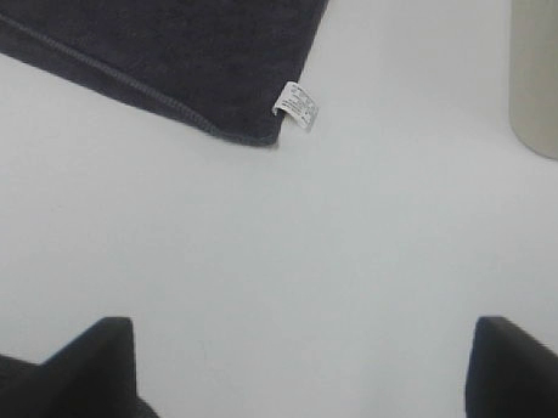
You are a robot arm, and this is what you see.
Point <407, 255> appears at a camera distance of 37.4 cm.
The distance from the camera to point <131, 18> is 44.9 cm.
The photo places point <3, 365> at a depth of 35.4 cm.
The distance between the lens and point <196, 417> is 33.8 cm.
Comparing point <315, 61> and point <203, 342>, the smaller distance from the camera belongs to point <203, 342>.
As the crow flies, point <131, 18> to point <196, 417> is 28.3 cm.
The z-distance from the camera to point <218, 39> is 44.0 cm.
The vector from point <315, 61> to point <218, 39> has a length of 7.2 cm.
